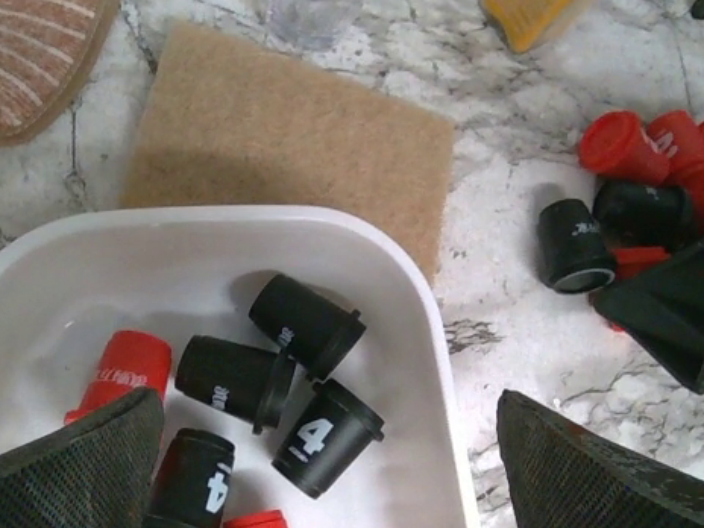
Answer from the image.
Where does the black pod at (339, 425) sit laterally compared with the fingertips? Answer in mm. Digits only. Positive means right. 9
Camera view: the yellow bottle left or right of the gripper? right
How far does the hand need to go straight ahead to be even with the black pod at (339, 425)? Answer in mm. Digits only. 38
